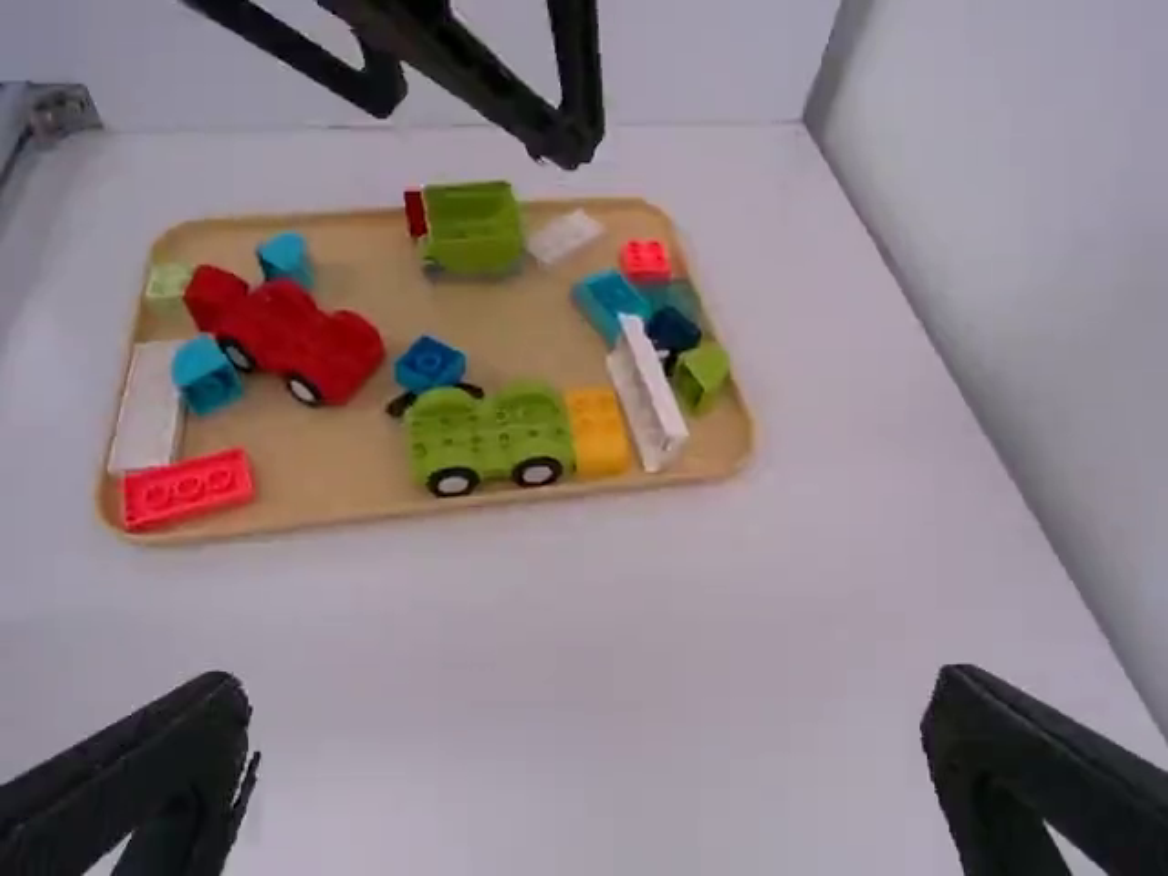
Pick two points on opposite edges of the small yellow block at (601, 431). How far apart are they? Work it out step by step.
Actual size ≈ 3.1 cm
Edges: (573, 436), (623, 428)
Apparent size = √((623 - 573)² + (436 - 428)²) = 51 px
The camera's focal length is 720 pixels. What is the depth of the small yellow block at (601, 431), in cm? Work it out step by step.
Depth = focal length · actual size / apparent size = 720 · 3.1 / 51 = 43.8 cm
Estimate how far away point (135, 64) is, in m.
0.561
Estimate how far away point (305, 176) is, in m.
0.582
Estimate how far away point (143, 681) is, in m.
0.342
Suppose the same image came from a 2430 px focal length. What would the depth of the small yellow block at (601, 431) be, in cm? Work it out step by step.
Depth = focal length · actual size / apparent size = 2430 · 3.1 / 51 = 147.7 cm
